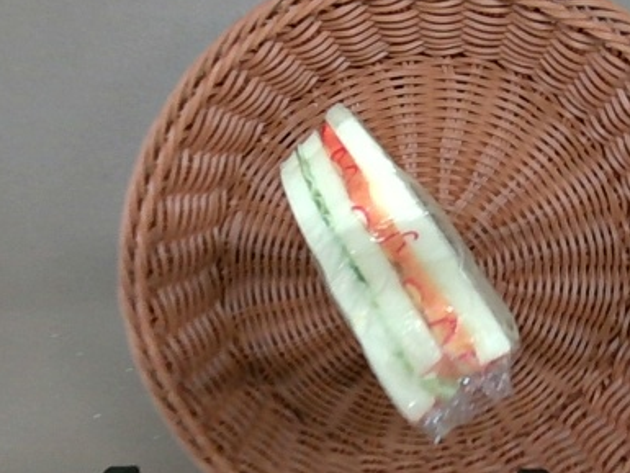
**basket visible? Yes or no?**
yes

